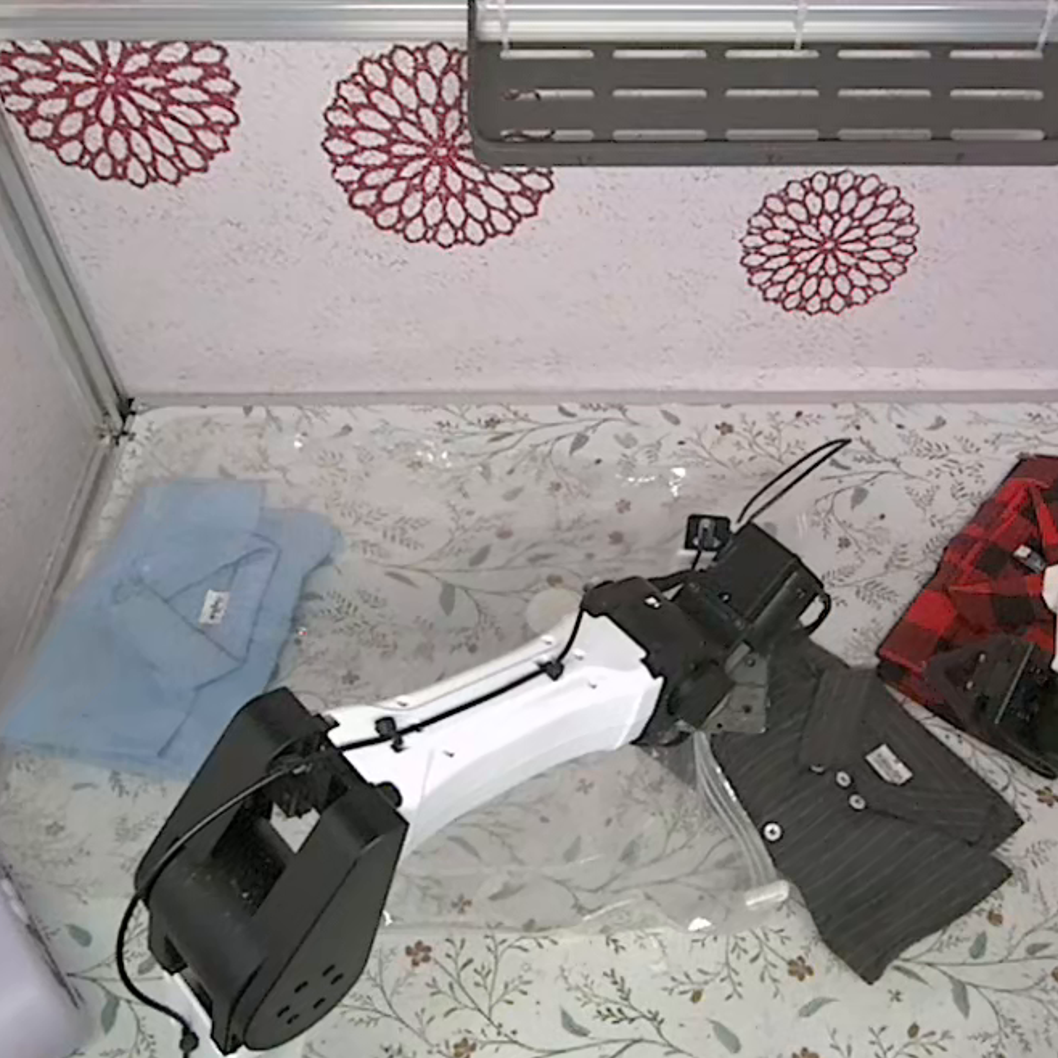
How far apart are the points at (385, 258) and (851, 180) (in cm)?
44.5
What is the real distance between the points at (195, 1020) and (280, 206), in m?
0.778
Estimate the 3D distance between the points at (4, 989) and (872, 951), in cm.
58.7
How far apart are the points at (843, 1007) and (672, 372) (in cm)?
65.4
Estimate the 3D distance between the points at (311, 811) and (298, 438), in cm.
72.7
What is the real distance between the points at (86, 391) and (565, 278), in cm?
50.7
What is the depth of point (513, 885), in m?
0.914
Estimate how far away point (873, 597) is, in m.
1.086
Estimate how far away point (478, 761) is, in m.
0.541
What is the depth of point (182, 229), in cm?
111.6
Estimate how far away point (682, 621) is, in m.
0.655
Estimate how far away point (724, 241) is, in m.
1.146
